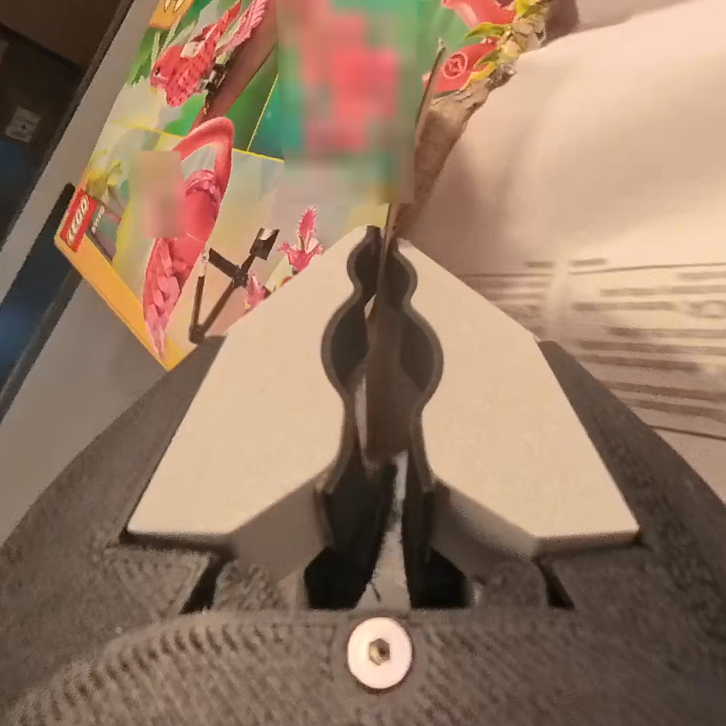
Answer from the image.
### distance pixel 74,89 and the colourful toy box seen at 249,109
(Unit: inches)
Roughly 114.5 inches.

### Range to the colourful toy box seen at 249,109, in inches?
The depth is 8.0 inches.

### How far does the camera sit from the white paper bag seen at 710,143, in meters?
The camera is 0.140 meters from the white paper bag seen at 710,143.

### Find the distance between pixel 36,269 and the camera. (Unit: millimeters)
That's 467 millimeters.

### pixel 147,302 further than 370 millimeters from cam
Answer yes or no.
no

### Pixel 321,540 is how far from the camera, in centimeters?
The depth is 7.5 centimeters.

